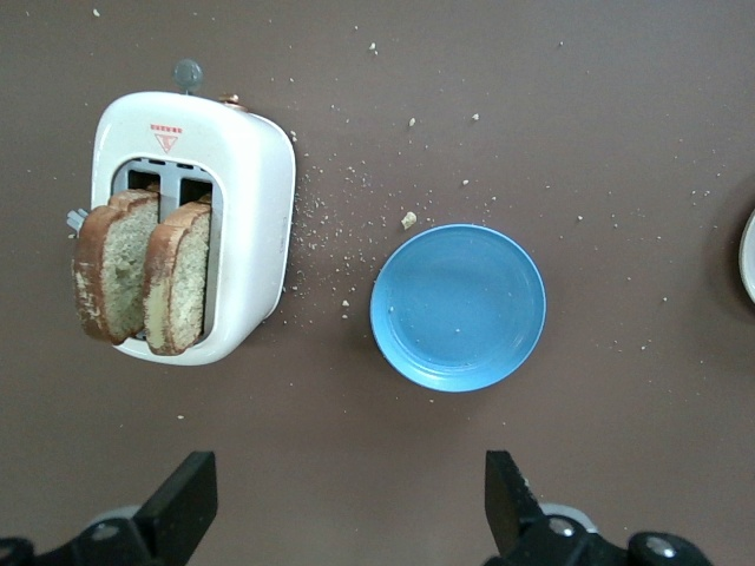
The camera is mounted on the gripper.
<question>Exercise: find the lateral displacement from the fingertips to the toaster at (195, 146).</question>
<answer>Left: 13.0 centimetres</answer>
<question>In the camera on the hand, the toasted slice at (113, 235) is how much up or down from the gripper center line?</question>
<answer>Up: 8.5 centimetres</answer>
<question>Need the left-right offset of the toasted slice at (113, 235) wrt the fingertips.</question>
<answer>Left: 17.1 centimetres</answer>
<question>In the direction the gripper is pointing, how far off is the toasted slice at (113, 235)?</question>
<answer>15.1 centimetres</answer>
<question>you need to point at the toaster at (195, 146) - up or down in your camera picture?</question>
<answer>Up</answer>
